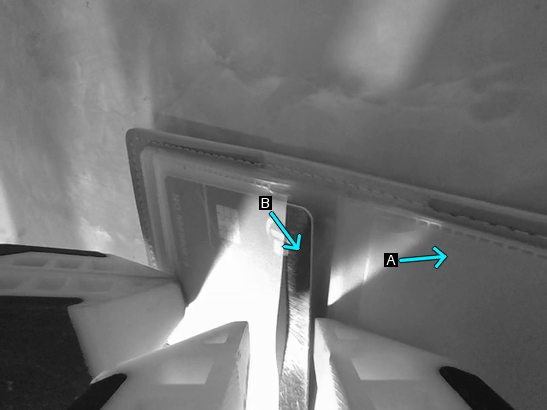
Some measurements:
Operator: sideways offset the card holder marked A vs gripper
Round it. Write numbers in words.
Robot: Right three centimetres.
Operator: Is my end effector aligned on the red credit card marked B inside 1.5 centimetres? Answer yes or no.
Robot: No.
